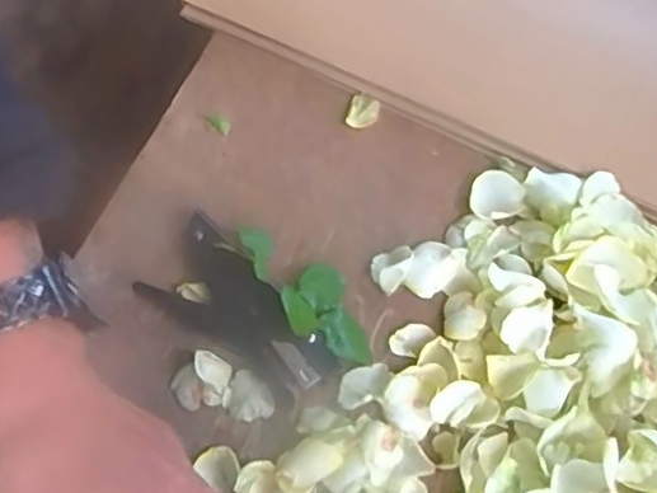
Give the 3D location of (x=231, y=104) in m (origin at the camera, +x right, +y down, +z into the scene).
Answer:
(-0.077, -0.113, 0.582)

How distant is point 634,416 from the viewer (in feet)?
1.627

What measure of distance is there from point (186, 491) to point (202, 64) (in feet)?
1.186

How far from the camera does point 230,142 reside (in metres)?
0.570

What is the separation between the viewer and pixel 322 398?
0.516 m

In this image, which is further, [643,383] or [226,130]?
[226,130]

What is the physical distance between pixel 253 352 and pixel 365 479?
113mm

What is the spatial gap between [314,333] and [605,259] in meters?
0.213

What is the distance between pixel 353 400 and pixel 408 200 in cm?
16.2

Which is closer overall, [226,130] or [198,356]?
[198,356]

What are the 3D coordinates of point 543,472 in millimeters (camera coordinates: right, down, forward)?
(140, 147, 487)

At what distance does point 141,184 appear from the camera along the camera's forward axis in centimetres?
55.8

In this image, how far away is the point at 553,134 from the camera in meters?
0.572

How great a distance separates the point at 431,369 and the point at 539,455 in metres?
0.088

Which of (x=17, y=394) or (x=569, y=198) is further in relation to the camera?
(x=569, y=198)

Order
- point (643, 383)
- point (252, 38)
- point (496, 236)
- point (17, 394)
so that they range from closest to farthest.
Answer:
point (17, 394) < point (643, 383) < point (496, 236) < point (252, 38)

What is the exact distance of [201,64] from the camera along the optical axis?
0.586 m

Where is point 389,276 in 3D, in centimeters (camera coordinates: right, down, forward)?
(4.4, 2.2, 53.4)

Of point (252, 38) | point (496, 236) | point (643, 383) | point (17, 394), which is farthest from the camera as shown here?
point (252, 38)

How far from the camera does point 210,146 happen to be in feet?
1.868

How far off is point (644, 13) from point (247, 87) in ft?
1.074

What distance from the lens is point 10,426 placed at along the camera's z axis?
30.1cm

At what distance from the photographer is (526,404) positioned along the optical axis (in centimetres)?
49.8
